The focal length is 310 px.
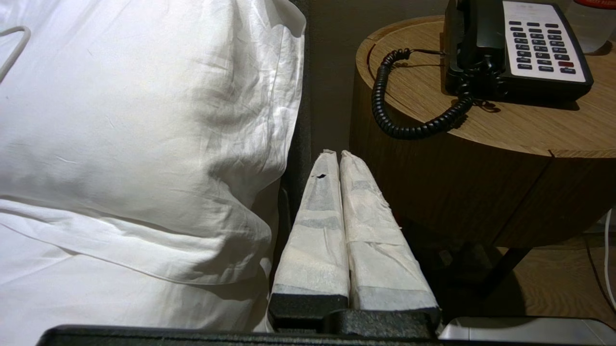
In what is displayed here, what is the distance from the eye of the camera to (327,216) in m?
0.095

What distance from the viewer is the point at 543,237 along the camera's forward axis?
0.394 m

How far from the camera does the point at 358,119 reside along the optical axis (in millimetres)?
463

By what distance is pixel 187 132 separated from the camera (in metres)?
0.274

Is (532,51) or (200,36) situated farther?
(532,51)

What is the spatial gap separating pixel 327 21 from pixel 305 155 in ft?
0.963

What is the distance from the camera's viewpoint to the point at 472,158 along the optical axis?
0.336 metres

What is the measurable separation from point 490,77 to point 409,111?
3.76 inches

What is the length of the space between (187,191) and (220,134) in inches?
2.79

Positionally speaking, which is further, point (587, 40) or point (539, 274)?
point (539, 274)

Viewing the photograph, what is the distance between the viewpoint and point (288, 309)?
70 mm

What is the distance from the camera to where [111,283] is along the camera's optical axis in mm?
239

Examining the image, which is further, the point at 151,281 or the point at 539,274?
the point at 539,274

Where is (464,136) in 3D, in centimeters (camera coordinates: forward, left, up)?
(33.1, -16.3, 4.2)

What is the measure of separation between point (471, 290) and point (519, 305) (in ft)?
0.381

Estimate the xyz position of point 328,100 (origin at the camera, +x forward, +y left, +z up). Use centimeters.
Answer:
(81.9, -4.9, 19.7)

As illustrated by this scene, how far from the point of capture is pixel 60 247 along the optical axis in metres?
0.255
